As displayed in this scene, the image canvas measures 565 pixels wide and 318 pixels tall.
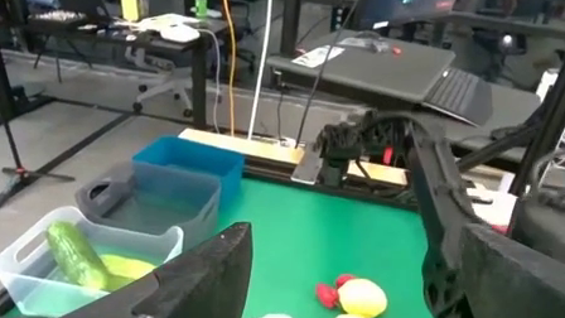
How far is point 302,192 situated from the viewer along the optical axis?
33.42 inches

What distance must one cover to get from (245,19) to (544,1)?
2.522 metres

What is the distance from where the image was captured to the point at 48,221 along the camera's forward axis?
592 mm

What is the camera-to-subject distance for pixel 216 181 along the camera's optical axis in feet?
2.337

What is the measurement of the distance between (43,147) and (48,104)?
0.729 m

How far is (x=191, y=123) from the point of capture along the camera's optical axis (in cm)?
305.5

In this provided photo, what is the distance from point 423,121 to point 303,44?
91.9 centimetres

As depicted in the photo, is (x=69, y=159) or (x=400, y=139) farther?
(x=69, y=159)

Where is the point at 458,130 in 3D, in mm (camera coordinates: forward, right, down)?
(1045, 463, -75)

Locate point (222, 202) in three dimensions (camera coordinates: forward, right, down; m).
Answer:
(0.771, -0.110, 0.082)

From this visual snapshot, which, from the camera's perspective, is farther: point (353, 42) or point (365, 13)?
point (353, 42)

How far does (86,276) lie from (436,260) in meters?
0.410

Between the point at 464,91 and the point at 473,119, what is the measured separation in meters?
0.210

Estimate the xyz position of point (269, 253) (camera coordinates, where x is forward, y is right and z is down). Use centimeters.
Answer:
(68.0, -2.1, 15.7)

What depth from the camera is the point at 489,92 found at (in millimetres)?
1328

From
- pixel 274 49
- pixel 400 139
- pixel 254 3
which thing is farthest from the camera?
pixel 254 3

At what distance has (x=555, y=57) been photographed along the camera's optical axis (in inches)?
133.07

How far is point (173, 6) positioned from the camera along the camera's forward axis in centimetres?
294.5

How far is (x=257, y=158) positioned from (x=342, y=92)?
0.328 meters

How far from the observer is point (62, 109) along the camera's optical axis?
3156mm

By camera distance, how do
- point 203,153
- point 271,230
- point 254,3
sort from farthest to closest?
point 254,3 → point 203,153 → point 271,230

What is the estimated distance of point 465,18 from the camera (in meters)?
3.431

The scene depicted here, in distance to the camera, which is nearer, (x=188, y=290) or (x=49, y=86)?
(x=188, y=290)
